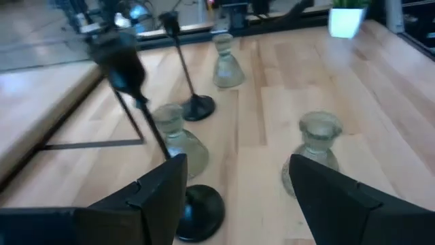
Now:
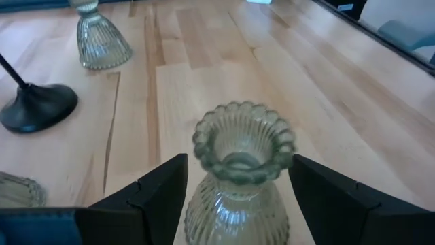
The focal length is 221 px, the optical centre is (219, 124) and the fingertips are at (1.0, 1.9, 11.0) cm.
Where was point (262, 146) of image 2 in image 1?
[329, 131]
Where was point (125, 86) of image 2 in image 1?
[242, 99]
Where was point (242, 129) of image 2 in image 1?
[320, 124]
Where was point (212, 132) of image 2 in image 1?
[307, 122]
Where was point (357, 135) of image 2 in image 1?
[407, 145]
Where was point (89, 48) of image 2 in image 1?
[221, 74]
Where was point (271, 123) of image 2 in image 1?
[333, 121]
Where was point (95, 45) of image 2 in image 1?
[225, 72]
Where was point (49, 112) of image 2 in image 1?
[201, 112]
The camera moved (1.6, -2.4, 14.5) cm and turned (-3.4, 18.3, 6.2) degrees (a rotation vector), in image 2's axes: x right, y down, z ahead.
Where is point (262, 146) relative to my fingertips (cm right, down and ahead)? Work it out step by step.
In image 1: (329, 131)
Lens distortion: small
With the camera's turn undone = (329, 131) rotated by (3.4, -18.3, -6.2) degrees = (250, 111)
Disparity in y = 111 − 146 = -35 px
Pixels from centre = 111 − 124 = -13 px
Depth = (focal length × move down − pixels from centre × move ahead) / disparity = (221 × (-2.4) − (-13) × 14.5) / (-35) = (-530.4 − (-188.5)) / (-35) = -341.9 / (-35) = 9.8 cm
Right of the camera = (x − centre x) × depth / focal length = (262 − 219) × 9.8 / 221 = 1.9 cm
Down from the camera = (y − centre y) × depth / focal length = (146 − 124) × 9.8 / 221 = 1.0 cm
From the fingertips = (right, down, depth) − fingertips = (1.9, 1.0, 9.8) − (1.0, 1.9, 11.0) = (0.9, -0.9, -1.2) cm
Would closing now pinch that exact spot? maybe
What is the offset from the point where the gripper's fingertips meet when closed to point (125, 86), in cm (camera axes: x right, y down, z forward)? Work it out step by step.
In image 1: (242, 99)
Lens distortion: small
With the camera's turn undone = (242, 99) rotated by (3.4, -18.3, -6.2) degrees = (167, 86)
Disparity in x = 167 − 125 = 42 px
Pixels from centre = 167 − 219 = -52 px
Depth = (focal length × move right − pixels from centre × move ahead) / disparity = (221 × 1.6 − (-52) × 14.5) / 42 = (353.6 − (-754)) / 42 = 1107.6 / 42 = 26.4 cm
Right of the camera = (x − centre x) × depth / focal length = (125 − 219) × 26.4 / 221 = -11.2 cm
Down from the camera = (y − centre y) × depth / focal length = (86 − 124) × 26.4 / 221 = -4.5 cm
From the fingertips = (right, down, depth) − fingertips = (-11.2, -4.5, 26.4) − (1.0, 1.9, 11.0) = (-12.2, -6.4, 15.4) cm
Would closing now pinch that exact spot? no
